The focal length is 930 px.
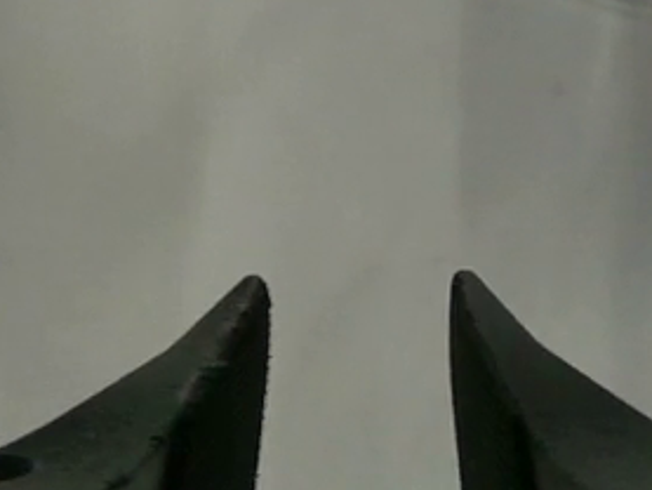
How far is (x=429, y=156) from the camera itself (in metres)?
0.30

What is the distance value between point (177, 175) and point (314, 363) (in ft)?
0.24

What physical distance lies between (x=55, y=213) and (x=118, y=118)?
2.7 centimetres

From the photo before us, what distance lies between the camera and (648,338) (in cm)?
43.5

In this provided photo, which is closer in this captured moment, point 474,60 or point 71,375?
point 71,375

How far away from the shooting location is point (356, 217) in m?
0.28

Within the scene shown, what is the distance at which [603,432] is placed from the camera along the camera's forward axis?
8.5 cm

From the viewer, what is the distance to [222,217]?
9.52 inches

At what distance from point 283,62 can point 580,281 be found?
0.614 feet

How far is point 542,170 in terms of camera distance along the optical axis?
35.6 cm

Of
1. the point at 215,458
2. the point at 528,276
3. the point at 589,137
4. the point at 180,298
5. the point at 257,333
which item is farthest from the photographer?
the point at 589,137

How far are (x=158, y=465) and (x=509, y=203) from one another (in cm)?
27.8

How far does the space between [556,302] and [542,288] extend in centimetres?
1.3

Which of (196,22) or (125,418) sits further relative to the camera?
(196,22)

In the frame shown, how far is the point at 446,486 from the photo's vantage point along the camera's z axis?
0.32 meters

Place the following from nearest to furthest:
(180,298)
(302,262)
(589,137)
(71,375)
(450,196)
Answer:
(71,375) < (180,298) < (302,262) < (450,196) < (589,137)

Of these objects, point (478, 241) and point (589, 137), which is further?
point (589, 137)

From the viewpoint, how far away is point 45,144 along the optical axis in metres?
0.20

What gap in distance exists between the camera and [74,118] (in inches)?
8.19

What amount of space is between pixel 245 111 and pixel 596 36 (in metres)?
0.20

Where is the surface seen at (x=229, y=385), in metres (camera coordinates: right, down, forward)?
(-0.010, 0.015, 0.101)

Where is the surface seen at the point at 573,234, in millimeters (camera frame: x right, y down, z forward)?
(102, -5, 377)

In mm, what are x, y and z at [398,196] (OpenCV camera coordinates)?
(23, -16, 294)
